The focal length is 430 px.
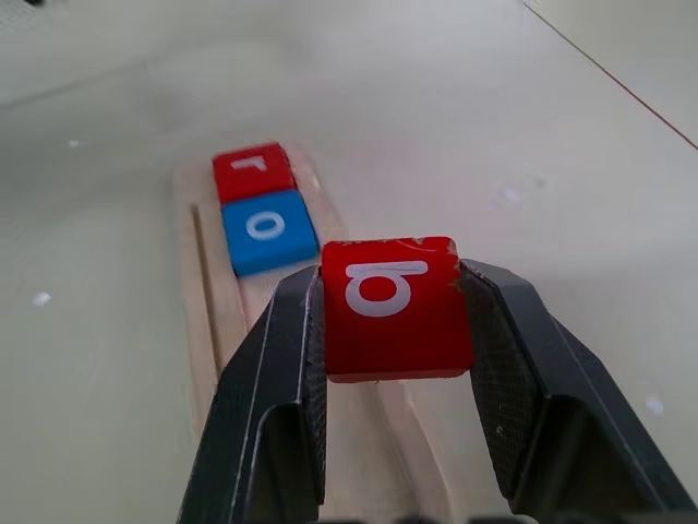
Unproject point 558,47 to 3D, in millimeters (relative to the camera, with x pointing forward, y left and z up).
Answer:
(259, -131, 130)

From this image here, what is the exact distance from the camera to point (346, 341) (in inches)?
3.54

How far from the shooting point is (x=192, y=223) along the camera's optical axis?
0.574 ft

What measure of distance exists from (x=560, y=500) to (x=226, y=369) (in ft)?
0.172

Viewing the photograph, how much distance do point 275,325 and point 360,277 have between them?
0.091 ft

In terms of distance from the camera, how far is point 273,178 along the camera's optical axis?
18.1cm

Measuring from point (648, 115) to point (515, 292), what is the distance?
20.1 centimetres

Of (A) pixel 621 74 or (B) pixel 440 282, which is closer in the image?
(B) pixel 440 282

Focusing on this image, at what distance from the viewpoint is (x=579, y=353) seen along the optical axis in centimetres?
6.3

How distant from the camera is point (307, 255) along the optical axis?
161 mm

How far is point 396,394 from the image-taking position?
0.129m

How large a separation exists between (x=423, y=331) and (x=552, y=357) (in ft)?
0.100

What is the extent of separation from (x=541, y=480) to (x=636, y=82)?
0.821 ft

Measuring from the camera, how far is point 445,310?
0.091m

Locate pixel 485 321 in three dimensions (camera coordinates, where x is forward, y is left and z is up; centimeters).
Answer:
(7.9, -2.6, -1.1)

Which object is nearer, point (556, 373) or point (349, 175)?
point (556, 373)

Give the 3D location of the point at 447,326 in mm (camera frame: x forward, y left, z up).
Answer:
(90, -22, -14)

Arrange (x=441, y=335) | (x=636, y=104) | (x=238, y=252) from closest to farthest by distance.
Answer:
1. (x=441, y=335)
2. (x=238, y=252)
3. (x=636, y=104)

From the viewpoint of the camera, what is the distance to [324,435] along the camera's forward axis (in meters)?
0.076

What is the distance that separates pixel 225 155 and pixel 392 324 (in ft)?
0.437

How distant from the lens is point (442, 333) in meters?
0.089

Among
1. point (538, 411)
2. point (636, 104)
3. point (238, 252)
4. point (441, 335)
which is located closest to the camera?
point (538, 411)
